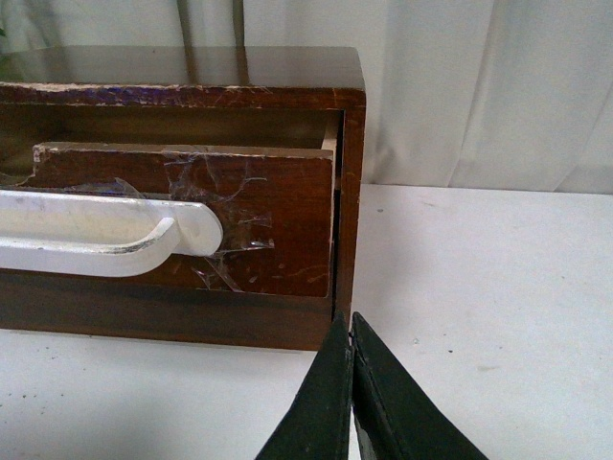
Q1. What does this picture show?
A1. It shows my dark, pointed gripper near a scuffed brown wooden cabinet whose drawer has a big white handle and is slightly open.

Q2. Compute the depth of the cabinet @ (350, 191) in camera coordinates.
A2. The cabinet @ (350, 191) has a depth from the camera of 241 mm.

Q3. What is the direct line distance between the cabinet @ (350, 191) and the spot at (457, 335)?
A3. The 3D distance between the cabinet @ (350, 191) and the spot at (457, 335) comes to 192 mm.

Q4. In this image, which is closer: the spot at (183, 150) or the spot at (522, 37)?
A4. Of the spot at (183, 150) and the spot at (522, 37), the lower depth value goes to the spot at (183, 150).

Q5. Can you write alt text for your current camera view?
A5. A worn, dark brown wooden cabinet with a white-handled drawer sits on a white surface in front of a pale curtain.

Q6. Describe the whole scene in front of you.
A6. A dark wooden cabinet stands on a white surface, with its drawer slightly open and a large white handle attached to the front with what looks like clear tape. A pale curtain hangs behind it, and the dark tip of my gripper reaches in from the bottom of the view. The surface to the right of the cabinet is empty apart from a few small marks.

